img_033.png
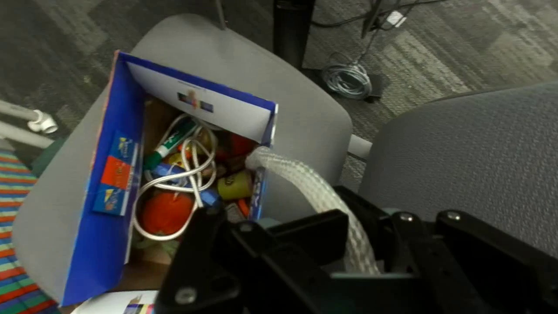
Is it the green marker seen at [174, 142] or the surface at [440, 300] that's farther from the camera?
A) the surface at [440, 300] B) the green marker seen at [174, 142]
B
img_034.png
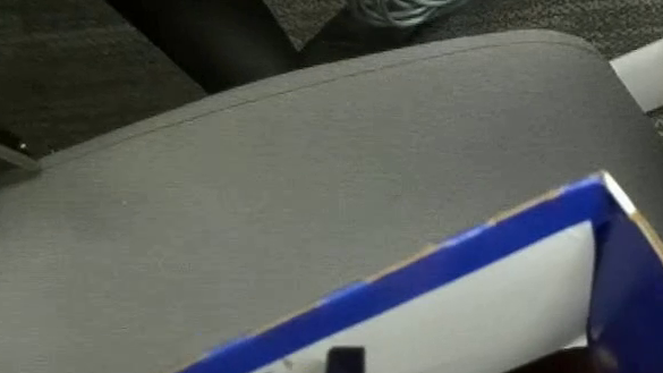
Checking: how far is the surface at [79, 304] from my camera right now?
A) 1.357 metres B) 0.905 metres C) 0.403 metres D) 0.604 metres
C
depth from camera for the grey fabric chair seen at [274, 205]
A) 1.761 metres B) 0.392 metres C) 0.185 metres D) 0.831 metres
B
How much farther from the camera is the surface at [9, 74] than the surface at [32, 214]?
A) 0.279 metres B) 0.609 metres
B
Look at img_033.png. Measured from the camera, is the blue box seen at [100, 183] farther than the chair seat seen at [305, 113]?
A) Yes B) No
B
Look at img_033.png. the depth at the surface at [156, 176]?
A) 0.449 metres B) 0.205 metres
A
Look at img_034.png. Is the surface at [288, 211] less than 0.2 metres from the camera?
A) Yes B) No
B
